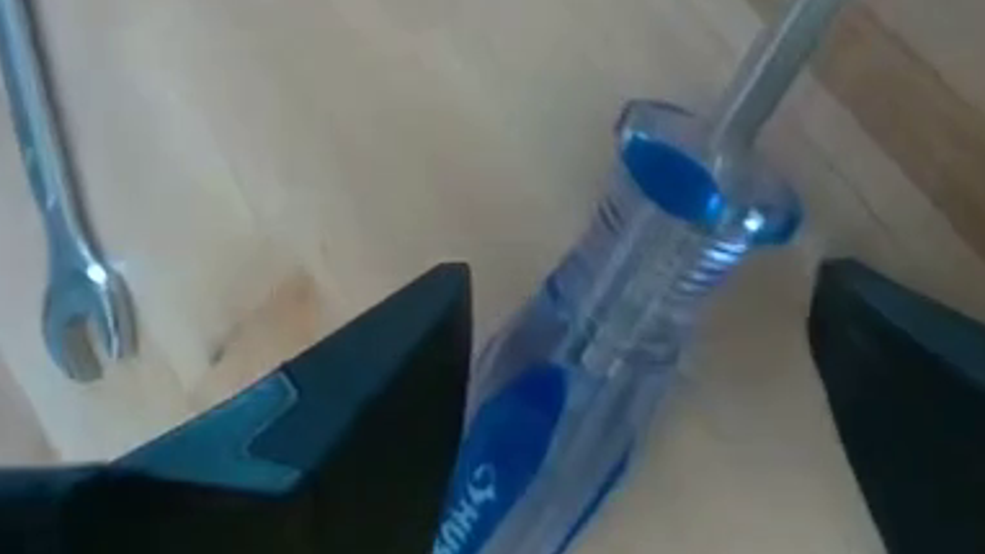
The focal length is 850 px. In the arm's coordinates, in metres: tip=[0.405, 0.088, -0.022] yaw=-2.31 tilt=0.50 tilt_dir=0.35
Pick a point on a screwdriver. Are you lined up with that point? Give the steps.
Screwdriver: at (571, 369)
Where the gripper would land: (681, 298)
Offset right in the image: about -0.007 m
Offset up in the image: about -0.003 m
Image right, in the arm's axes = (cos(yaw), sin(yaw)) = (cos(-2.31), sin(-2.31)) = (-0.674, -0.739)
Image up, in the arm's axes = (-sin(yaw), cos(yaw)) = (0.739, -0.674)
Move = offset right * image right + offset up * image up = -0.007 * (-0.674, -0.739) + (-0.003) * (0.739, -0.674) = (0.003, 0.007) m
Target = tip + move = (0.405, 0.088) + (0.003, 0.007) = (0.408, 0.095) m
Length of the move = sqrt(0.003^2 + 0.007^2) = 0.008 m
Lined up (within 0.02 m)? 0.008 < 0.02, so yes
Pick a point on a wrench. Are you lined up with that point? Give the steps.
Wrench: at (83, 305)
Where the gripper would land: (681, 298)
Offset right in the image: about -0.100 m
Offset up in the image: about -0.010 m
Image right, in the arm's axes = (cos(yaw), sin(yaw)) = (cos(-2.31), sin(-2.31)) = (-0.674, -0.739)
Image up, in the arm's axes = (-sin(yaw), cos(yaw)) = (0.739, -0.674)
Move = offset right * image right + offset up * image up = -0.100 * (-0.674, -0.739) + (-0.010) * (0.739, -0.674) = (0.060, 0.081) m
Target = tip + move = (0.405, 0.088) + (0.060, 0.081) = (0.465, 0.169) m
Length of the move = sqrt(0.060^2 + 0.081^2) = 0.101 m
Lined up (within 0.02 m)? 0.101 >= 0.02, so no
